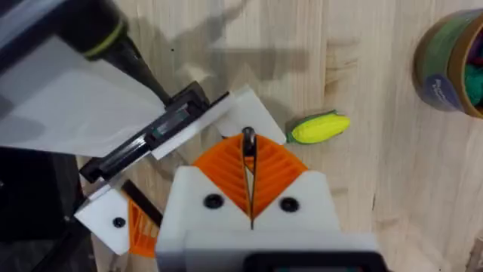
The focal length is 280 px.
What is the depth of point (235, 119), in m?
0.209
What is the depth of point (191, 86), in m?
0.208
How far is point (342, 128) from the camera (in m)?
0.386
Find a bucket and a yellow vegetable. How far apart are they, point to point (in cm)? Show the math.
Bucket: at (453, 61), depth ≈ 31.2 cm
Yellow vegetable: at (319, 126), depth ≈ 38.0 cm
Offset across the image ≈ 15.1 cm
Depth offset = 38.0 - 31.2 = 6.8 cm
Straight-line distance = √(offset across the image² + depth offset²) = √(15.1² + 6.8²) = 16.6 cm
